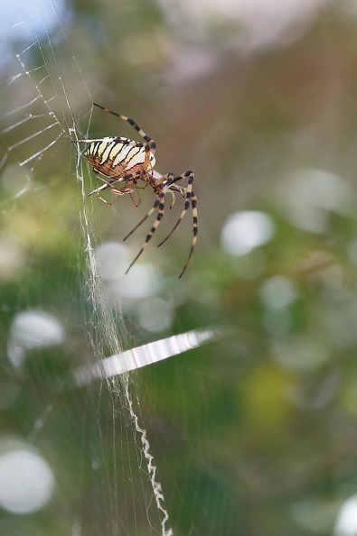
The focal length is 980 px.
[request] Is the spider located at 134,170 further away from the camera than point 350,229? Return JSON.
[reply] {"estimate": false}
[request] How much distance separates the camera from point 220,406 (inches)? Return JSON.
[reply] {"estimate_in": 7.9}
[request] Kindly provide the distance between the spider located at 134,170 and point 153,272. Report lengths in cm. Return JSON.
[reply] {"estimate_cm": 5.7}
